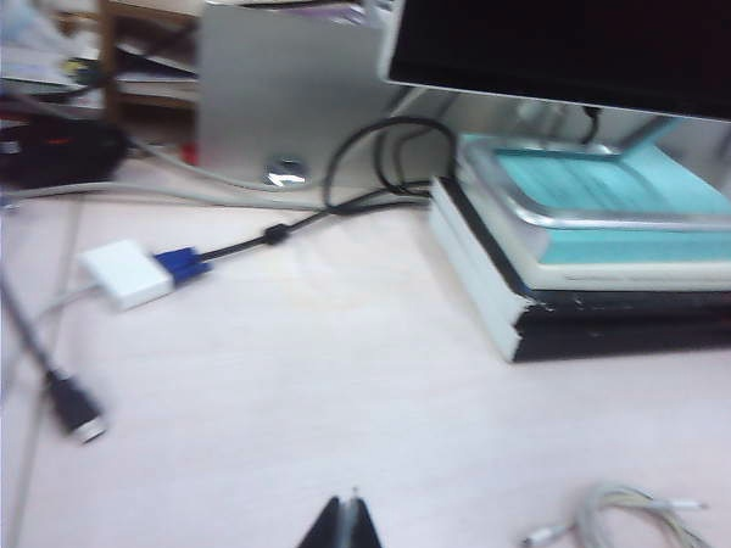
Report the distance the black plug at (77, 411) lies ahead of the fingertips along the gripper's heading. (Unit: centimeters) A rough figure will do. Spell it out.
eighteen centimetres
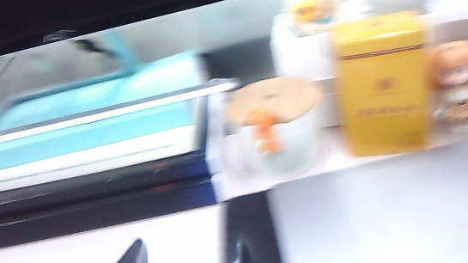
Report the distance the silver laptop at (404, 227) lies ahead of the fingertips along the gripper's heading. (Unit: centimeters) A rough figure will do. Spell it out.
fourteen centimetres
